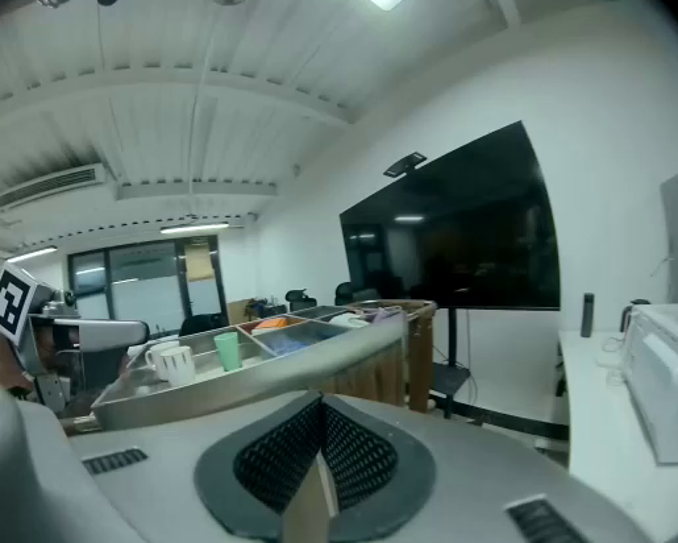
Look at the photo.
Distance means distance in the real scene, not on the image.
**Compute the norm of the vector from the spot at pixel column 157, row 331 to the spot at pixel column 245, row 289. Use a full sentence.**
As the crow flies, the spot at pixel column 157, row 331 to the spot at pixel column 245, row 289 is 2.04 metres.

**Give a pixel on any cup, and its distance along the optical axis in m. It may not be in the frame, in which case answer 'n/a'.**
column 228, row 352, 0.44 metres

